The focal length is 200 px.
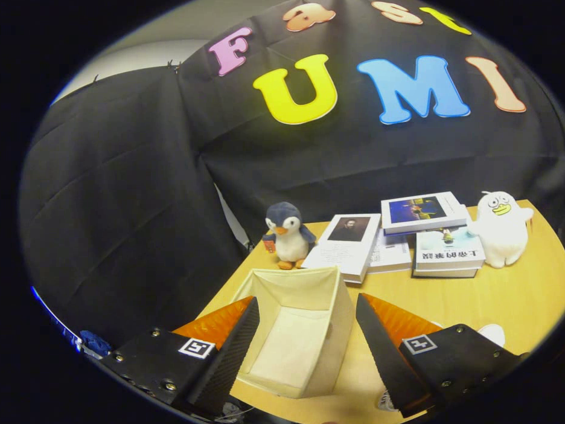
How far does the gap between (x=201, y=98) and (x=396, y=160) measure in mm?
1012

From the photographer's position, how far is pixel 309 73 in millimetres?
580

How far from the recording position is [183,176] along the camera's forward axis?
3.083ft

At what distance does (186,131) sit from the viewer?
924 mm

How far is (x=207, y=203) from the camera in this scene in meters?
1.07

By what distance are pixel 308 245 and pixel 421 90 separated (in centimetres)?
74.8

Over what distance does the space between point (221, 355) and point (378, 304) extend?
0.10 meters

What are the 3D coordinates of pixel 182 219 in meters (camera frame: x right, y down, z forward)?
(-0.516, 0.038, 0.930)

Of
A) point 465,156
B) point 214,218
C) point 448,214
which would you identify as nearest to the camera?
point 448,214

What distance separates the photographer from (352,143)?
2.257ft

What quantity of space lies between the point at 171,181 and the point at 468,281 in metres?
1.21

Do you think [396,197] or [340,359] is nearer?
[340,359]

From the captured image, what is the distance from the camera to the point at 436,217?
41.0cm

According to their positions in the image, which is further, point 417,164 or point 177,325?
point 177,325

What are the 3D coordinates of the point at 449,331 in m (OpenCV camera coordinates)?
(0.077, 0.066, 0.051)

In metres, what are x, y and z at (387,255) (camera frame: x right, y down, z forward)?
(0.276, 0.133, 0.462)

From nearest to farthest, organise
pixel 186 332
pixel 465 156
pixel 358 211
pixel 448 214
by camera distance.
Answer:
pixel 186 332, pixel 448 214, pixel 465 156, pixel 358 211

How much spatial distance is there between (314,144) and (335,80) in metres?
0.32

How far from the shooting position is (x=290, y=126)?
2.484 ft

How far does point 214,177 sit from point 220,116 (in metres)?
0.40

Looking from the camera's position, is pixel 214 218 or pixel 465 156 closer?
pixel 465 156

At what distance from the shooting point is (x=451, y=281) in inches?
12.15

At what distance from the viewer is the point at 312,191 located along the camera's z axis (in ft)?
2.90
